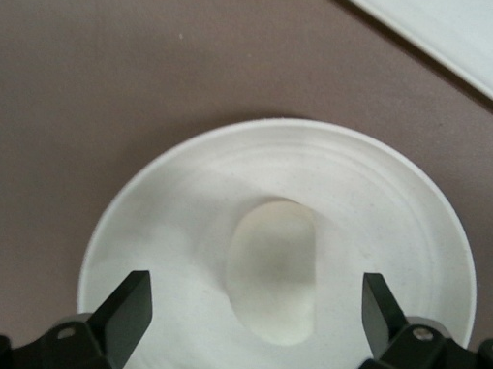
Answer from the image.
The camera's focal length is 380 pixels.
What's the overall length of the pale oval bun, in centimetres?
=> Around 7.4 cm
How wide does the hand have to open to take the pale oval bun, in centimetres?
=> Around 4.7 cm
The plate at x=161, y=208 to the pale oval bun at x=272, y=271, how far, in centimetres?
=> Around 6.3 cm
